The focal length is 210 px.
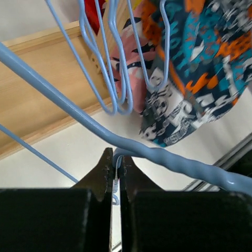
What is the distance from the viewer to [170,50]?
38.3 centimetres

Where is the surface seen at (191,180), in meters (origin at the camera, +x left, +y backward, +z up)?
(-0.189, -0.591, -0.157)

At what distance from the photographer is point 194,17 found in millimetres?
361

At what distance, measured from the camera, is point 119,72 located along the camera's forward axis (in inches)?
19.46

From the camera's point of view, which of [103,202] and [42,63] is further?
[42,63]

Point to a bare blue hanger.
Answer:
(55,100)

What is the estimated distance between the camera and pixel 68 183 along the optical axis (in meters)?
0.476

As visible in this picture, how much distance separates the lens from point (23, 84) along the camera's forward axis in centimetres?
48.8

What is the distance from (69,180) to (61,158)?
0.183ft

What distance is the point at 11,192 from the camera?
33mm

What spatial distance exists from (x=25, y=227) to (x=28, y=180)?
47.9 centimetres

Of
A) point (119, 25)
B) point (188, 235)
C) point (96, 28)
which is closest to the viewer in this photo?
point (188, 235)

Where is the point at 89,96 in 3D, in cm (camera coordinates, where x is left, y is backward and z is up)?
(9.8, -53.6, 7.9)

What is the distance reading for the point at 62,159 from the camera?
48.4cm

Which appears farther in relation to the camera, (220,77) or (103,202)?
(220,77)

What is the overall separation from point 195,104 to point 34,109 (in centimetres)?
37.2

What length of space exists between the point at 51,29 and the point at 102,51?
145mm

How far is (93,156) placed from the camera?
51.0 cm
